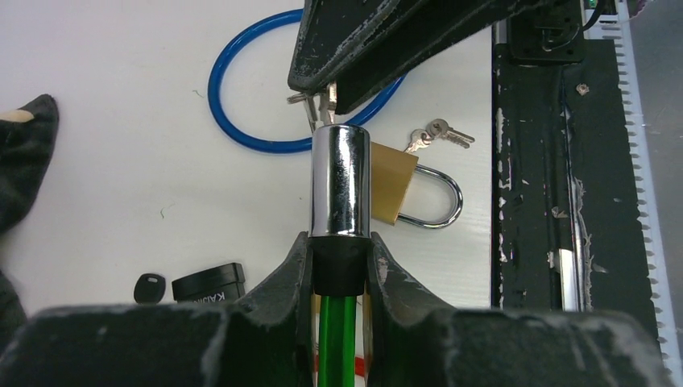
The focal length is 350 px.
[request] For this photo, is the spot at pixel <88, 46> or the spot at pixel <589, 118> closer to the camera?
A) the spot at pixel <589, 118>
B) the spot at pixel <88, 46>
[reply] A) the spot at pixel <589, 118>
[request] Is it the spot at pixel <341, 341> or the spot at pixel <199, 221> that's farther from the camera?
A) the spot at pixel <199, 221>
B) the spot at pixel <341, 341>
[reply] A) the spot at pixel <199, 221>
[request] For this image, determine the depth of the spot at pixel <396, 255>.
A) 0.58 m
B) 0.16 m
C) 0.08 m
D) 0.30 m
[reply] D) 0.30 m
